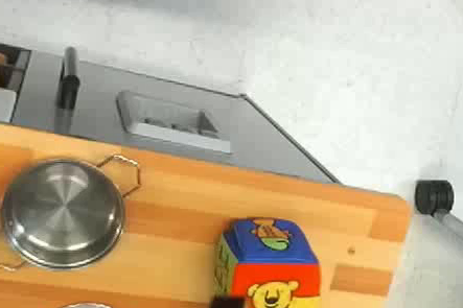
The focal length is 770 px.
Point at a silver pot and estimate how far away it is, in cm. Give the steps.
Location: (62, 207)
Endpoints: (0, 213), (125, 211)
Apparent size = sqrt((125 - 0)**2 + (213 - 211)**2) = 125 px
Actual size ~ 9.7 cm
Depth = focal length * actual size / apparent size = 770 * 9.7 / 125 = 59.8 cm
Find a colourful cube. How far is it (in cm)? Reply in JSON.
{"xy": [267, 271], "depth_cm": 61.9}
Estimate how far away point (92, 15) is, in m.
1.212
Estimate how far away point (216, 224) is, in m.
0.708
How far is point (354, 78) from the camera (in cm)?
140.0
